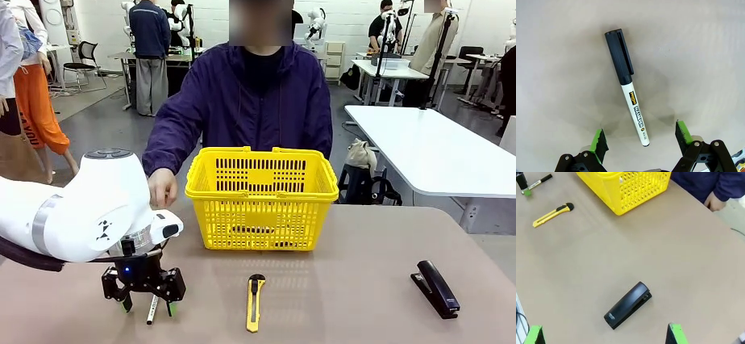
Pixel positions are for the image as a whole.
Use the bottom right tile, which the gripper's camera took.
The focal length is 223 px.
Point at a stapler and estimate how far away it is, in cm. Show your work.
Position in the image: (627, 304)
Endpoints: (607, 323), (647, 287)
Apparent size = sqrt((647 - 607)**2 + (323 - 287)**2) = 54 px
Actual size ~ 11.2 cm
Distance from the camera = focal length * actual size / apparent size = 223 * 11.2 / 54 = 46.3 cm
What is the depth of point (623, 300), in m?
0.465
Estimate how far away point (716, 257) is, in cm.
52.5
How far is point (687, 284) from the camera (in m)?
0.506
